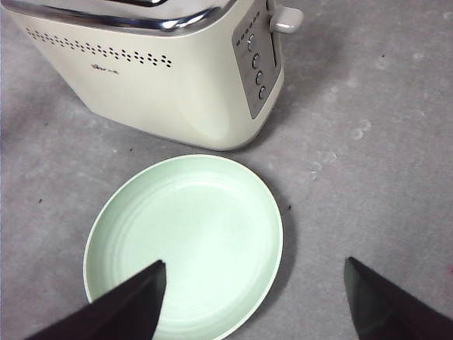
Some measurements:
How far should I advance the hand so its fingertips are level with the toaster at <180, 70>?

8.0 in

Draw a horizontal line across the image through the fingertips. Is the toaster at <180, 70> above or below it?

above

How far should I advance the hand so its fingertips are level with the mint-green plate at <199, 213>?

9.4 in

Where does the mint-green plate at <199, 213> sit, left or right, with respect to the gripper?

left

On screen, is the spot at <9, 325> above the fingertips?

no

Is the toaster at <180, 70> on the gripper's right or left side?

left

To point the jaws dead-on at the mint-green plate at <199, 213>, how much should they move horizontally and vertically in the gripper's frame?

left 2.4 in, down 3.7 in

